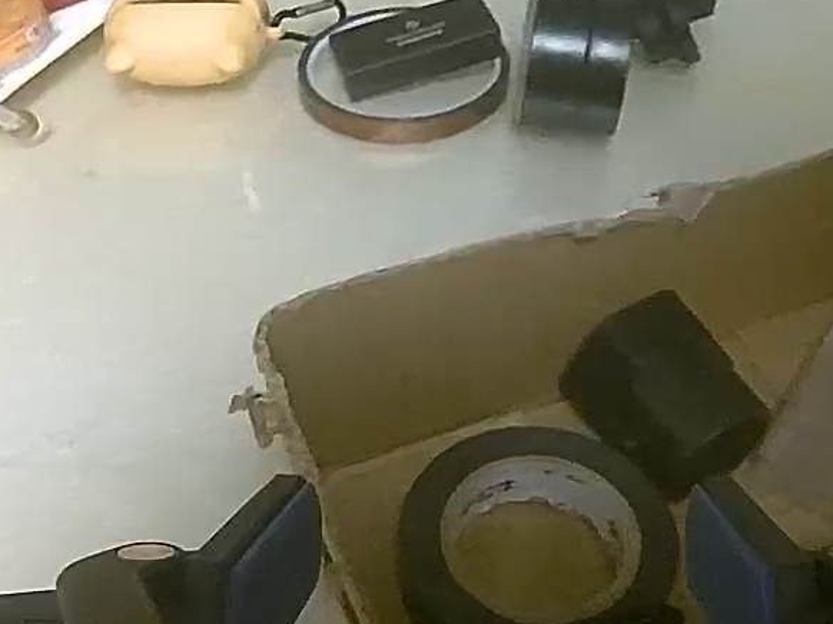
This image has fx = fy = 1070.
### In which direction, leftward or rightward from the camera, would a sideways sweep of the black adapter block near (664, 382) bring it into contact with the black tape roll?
leftward

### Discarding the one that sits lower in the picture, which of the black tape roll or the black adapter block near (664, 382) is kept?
the black adapter block

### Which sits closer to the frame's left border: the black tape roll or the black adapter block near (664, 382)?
the black tape roll

